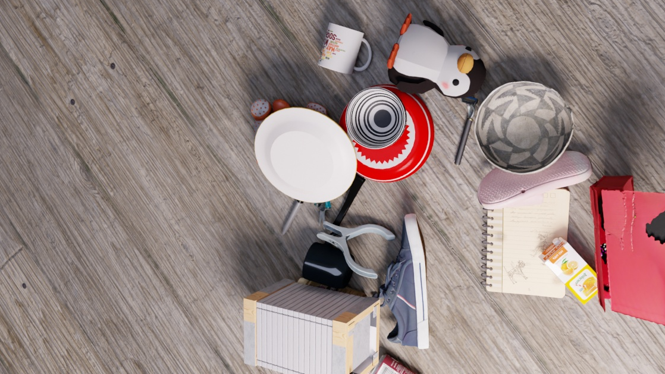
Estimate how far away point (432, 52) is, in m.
1.009
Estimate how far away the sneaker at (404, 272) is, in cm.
115.7
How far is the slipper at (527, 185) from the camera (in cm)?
105.4
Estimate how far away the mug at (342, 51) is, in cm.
114.9
